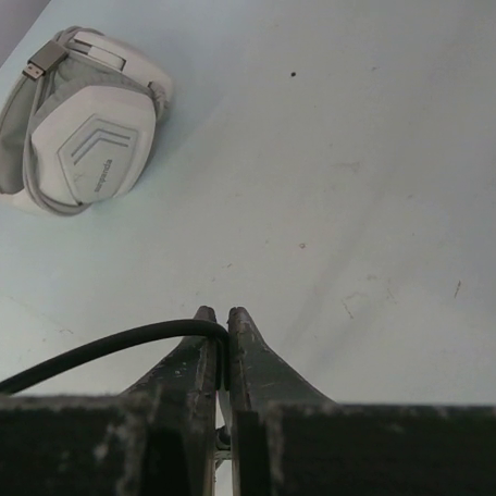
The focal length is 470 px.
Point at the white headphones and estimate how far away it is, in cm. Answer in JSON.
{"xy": [88, 100], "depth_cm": 34.8}
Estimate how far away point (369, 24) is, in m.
0.40
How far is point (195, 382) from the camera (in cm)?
8.8
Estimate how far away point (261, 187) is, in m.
0.37
